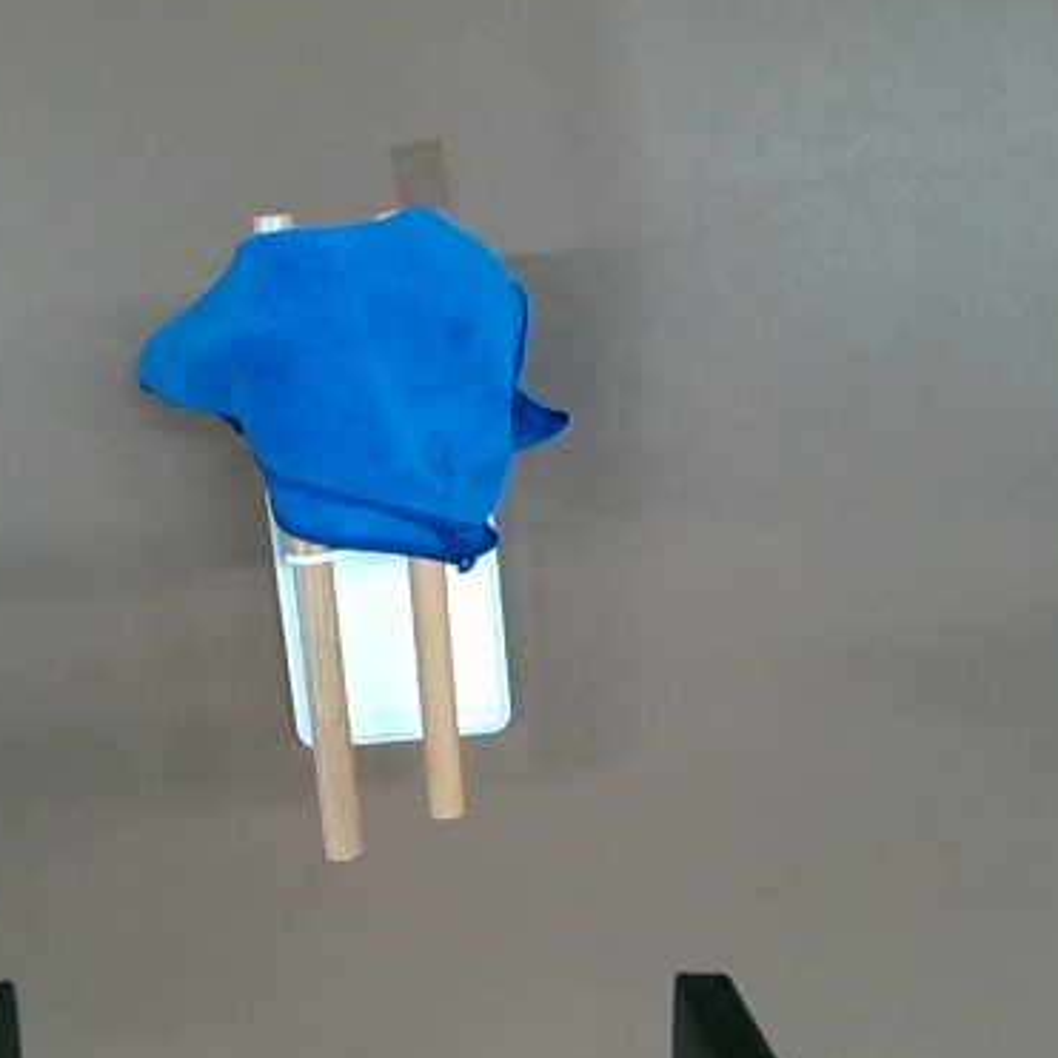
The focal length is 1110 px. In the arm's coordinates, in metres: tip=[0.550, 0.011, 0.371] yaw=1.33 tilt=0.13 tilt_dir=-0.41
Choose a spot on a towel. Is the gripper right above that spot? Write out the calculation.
Towel: at (352, 346)
Going straight down, the gripper lands at: (409, 590)
Offset right in the image ≈ -0.017 m
Offset up in the image ≈ 0.094 m
Image right, in the arm's axes = (cos(yaw), sin(yaw)) = (cos(1.33), sin(1.33)) = (0.238, 0.971)
Image up, in the arm's axes = (-sin(yaw), cos(yaw)) = (-0.971, 0.238)
Move = offset right · image right + offset up · image up = -0.017 · (0.238, 0.971) + 0.094 · (-0.971, 0.238) = (-0.095, 0.006) m
Goal = tip + move = (0.550, 0.011) + (-0.095, 0.006) = (0.455, 0.017) m
Distance to move = √((-0.095)² + 0.006²) = 0.095 m
Lined up (within 0.02 m)? 0.095 ≥ 0.02, so no
